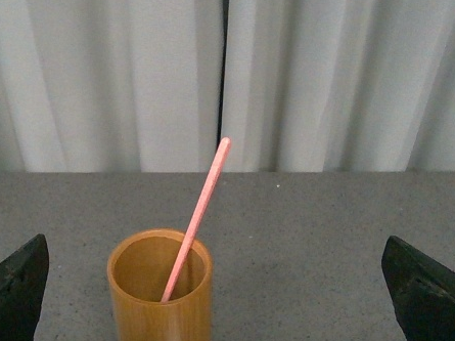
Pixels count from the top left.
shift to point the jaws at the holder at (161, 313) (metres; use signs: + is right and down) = [-0.018, +0.167]
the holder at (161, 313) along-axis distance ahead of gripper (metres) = 0.114
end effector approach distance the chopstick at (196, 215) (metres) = 0.180
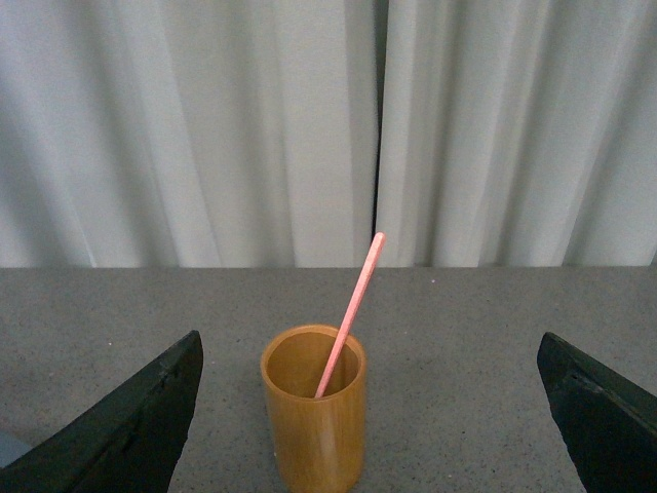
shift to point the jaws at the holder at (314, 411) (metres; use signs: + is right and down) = [-0.018, +0.167]
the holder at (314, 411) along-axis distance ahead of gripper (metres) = 0.113
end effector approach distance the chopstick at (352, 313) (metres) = 0.178
